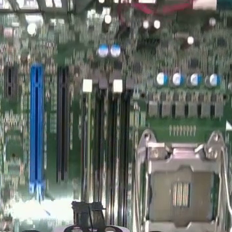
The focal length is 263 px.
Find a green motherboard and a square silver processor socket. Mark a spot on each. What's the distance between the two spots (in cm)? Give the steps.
Green motherboard: at (18, 132), depth ≈ 21.0 cm
Square silver processor socket: at (181, 191), depth ≈ 21.0 cm
Difference across the image ≈ 14.0 cm
Depth difference = 21.0 - 21.0 = 0.0 cm
Straight-line distance = √(difference across the image² + depth difference²) = √(14.0² + 0.0²) = 14.0 cm
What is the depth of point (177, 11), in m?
0.199
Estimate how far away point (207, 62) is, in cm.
20.8
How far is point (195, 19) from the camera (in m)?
0.200
